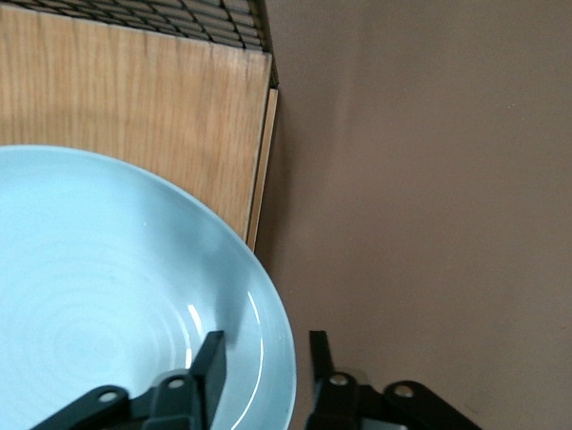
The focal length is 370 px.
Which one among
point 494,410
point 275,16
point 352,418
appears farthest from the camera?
point 494,410

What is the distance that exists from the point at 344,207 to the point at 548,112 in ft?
0.60

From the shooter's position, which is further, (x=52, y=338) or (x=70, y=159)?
(x=52, y=338)

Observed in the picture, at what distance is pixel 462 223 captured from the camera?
321mm

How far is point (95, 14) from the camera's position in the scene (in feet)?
0.43

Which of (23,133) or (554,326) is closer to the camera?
(23,133)

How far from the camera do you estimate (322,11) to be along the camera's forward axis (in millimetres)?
279

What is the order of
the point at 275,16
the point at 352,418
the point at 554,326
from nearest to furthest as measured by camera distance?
the point at 352,418, the point at 275,16, the point at 554,326

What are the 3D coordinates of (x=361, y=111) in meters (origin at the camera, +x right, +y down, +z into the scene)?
(0.061, -0.084, 0.297)

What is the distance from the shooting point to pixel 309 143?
30.3 cm

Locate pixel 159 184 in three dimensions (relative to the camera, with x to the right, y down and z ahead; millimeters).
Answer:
(-49, -12, 142)

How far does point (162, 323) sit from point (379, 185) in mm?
215

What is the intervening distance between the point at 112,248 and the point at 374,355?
0.28m

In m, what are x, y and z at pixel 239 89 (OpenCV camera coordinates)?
(-0.018, -0.048, 0.139)

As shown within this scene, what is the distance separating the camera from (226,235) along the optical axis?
0.14 meters

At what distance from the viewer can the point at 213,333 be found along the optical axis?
0.509 feet

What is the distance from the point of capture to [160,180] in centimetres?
14.2

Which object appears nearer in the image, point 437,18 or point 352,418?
point 352,418

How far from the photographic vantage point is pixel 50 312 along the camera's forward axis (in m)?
0.16

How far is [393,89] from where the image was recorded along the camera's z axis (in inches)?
11.53

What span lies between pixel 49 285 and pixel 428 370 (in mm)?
338

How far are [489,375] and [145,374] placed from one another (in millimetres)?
341

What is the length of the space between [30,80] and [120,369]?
0.12 metres
